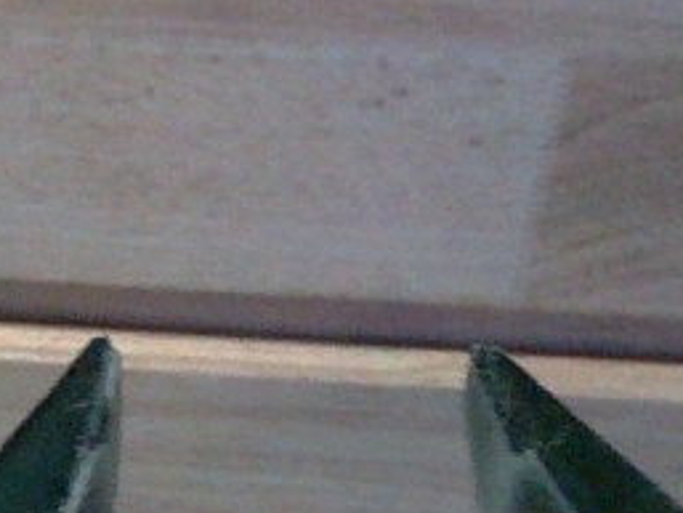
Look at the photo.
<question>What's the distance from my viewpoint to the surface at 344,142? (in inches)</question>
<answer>10.4 inches.</answer>
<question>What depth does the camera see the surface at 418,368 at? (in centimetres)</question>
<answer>32.1 centimetres.</answer>
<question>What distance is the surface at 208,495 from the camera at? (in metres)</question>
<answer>0.347 metres.</answer>
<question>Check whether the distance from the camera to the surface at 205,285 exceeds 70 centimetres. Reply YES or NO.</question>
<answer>NO.</answer>
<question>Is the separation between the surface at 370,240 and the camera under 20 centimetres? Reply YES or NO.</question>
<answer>NO.</answer>
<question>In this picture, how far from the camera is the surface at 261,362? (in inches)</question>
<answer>12.4 inches.</answer>
